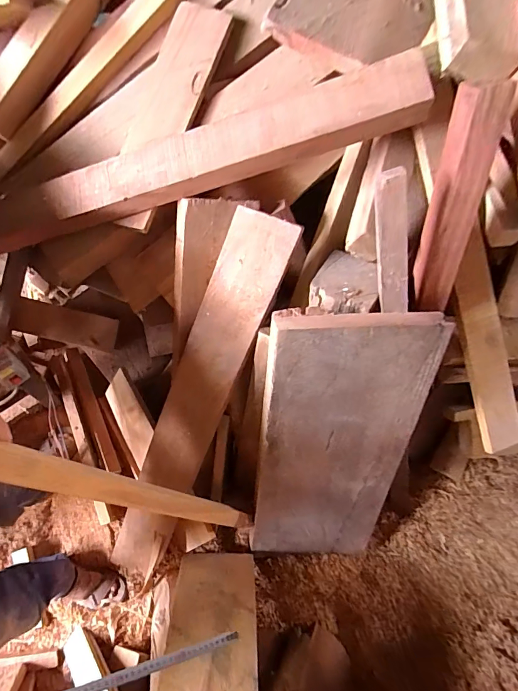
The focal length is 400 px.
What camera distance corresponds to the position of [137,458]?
1130 mm

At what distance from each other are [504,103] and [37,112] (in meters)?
0.924

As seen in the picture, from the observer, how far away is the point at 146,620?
37.25 inches

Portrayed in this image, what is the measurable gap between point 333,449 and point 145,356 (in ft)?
2.194

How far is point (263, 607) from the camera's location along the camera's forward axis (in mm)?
1056

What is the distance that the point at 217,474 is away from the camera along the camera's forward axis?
1.118m

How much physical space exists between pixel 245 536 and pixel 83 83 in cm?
124.8

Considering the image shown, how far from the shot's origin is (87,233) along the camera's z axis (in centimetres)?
85.8

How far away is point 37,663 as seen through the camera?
2.884 ft

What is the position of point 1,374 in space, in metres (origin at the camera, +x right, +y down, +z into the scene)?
(-0.569, 0.069, 0.777)

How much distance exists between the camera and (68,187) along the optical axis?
2.730ft

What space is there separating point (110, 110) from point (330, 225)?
57.0cm

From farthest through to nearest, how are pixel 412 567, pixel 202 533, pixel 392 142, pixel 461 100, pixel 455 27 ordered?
1. pixel 412 567
2. pixel 202 533
3. pixel 392 142
4. pixel 455 27
5. pixel 461 100

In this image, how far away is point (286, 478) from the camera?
944 mm

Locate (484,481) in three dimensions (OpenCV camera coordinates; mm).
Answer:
(634, 422, 1252)

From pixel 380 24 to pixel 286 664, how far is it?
1463 millimetres

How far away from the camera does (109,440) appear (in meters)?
1.188

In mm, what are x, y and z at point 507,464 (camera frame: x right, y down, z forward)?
(699, 375, 1275)

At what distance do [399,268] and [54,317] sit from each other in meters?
0.921

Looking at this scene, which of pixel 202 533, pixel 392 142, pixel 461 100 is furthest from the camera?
pixel 202 533

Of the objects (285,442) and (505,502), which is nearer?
(285,442)

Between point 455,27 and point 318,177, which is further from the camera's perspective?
point 318,177

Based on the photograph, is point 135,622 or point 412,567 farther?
point 412,567
